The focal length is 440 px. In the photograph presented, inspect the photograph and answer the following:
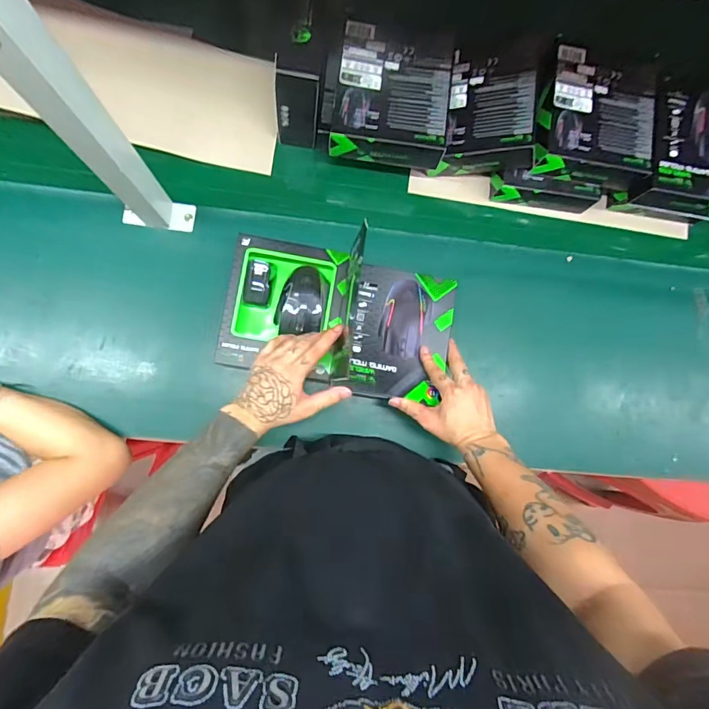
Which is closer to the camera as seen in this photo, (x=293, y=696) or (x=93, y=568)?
(x=293, y=696)

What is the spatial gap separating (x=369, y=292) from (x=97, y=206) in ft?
1.349

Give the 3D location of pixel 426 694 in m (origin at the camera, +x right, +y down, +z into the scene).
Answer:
(0.035, 0.167, 0.216)

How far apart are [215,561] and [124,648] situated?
0.291ft

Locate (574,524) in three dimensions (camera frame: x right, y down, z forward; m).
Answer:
(0.211, 0.163, 0.420)

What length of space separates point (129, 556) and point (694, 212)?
33.36 inches

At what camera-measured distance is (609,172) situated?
0.632 metres

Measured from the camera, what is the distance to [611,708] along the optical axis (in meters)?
0.208

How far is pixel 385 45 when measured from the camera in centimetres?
59.0

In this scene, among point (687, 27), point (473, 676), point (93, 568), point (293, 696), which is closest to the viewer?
point (293, 696)

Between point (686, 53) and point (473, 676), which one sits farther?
point (686, 53)

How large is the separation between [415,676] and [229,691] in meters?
0.094

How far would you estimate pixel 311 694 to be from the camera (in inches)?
7.90

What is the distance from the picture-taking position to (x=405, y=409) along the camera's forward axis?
0.580m

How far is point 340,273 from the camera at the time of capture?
61.0cm

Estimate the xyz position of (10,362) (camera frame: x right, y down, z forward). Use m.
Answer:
(-0.471, 0.010, 0.601)

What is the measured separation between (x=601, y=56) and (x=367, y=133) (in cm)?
34.9

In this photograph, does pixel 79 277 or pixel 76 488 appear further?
pixel 79 277

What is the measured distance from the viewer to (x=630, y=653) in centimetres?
31.2

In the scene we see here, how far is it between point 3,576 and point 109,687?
2.078 feet

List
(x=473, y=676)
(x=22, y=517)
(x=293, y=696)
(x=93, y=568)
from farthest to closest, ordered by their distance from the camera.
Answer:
(x=22, y=517) → (x=93, y=568) → (x=473, y=676) → (x=293, y=696)

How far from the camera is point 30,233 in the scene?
0.616m

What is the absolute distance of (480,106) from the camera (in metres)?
0.623
